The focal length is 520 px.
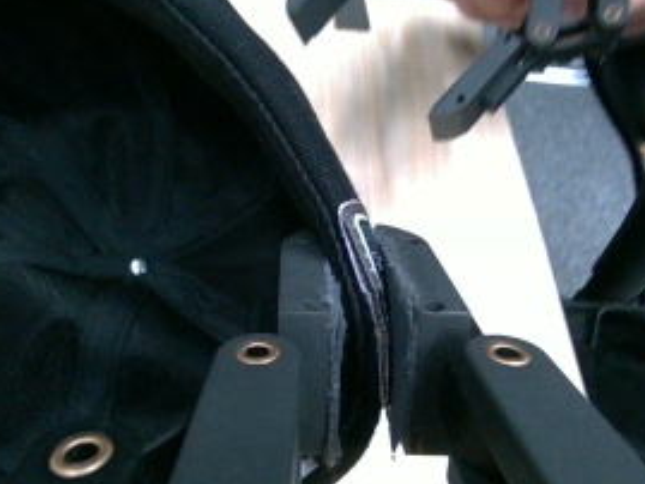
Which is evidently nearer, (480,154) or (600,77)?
(480,154)

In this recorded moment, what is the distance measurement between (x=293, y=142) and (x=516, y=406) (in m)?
0.057

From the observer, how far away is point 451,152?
0.926ft

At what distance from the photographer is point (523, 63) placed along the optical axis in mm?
198

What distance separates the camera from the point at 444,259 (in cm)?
24.6

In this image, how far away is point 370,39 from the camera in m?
0.323

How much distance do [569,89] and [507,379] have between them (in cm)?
151.4

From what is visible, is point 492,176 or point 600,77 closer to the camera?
point 492,176

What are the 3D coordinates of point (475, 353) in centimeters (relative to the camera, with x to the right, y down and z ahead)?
(2.1, 1.5, 7.1)

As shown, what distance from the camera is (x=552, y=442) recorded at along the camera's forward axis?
0.056m

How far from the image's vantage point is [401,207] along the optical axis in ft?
0.849

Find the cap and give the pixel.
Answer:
(37, 190)

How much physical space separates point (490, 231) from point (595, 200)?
1.083 metres

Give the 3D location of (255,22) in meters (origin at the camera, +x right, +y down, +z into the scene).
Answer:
(-0.042, -0.136, 0.320)

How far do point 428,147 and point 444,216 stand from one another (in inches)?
1.77

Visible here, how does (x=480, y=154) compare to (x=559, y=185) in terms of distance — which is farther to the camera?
(x=559, y=185)

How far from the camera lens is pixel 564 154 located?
125.7cm

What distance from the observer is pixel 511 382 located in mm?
65
